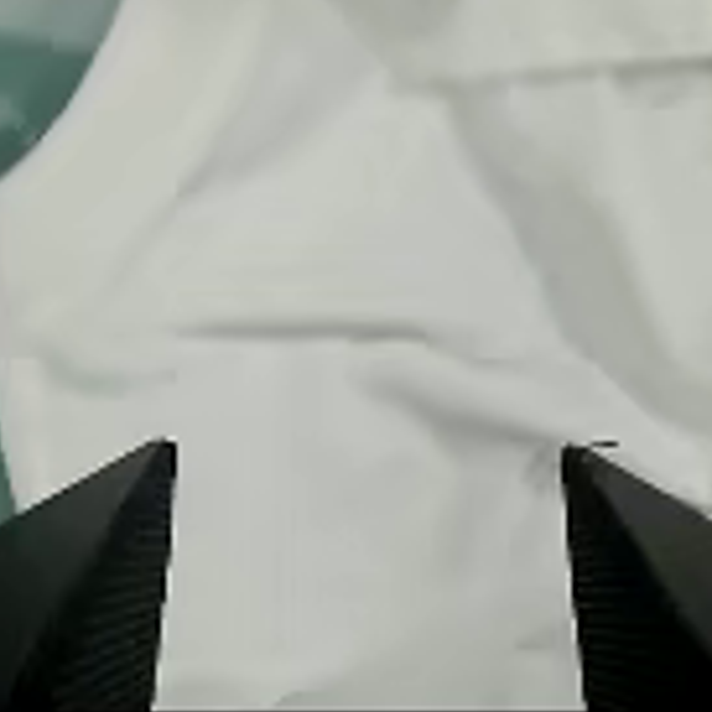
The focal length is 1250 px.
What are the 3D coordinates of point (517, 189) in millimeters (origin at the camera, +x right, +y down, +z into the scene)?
(46, -48, 357)

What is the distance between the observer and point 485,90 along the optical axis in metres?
0.336

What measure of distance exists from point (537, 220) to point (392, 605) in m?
0.127

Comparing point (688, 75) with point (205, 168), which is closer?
point (205, 168)

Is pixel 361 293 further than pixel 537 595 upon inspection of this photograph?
No

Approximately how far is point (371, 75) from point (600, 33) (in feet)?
0.282

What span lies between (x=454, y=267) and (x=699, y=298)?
0.129m

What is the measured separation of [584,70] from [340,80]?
0.091 meters

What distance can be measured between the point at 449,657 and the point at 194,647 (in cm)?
11.3

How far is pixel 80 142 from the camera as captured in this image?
26.4 cm

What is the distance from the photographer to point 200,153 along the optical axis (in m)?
0.284

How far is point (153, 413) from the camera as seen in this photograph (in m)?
0.302

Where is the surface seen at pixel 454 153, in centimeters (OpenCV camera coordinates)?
(2.7, -5.5, 33.6)

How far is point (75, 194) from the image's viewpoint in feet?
0.877

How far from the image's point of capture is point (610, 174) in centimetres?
38.3

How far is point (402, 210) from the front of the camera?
0.331 metres

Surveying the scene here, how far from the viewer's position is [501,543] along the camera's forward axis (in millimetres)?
417

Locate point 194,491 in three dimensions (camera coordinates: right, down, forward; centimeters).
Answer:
(-4.1, 3.4, 31.9)

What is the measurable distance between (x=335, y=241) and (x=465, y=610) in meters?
0.157

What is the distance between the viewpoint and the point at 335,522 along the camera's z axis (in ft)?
1.176
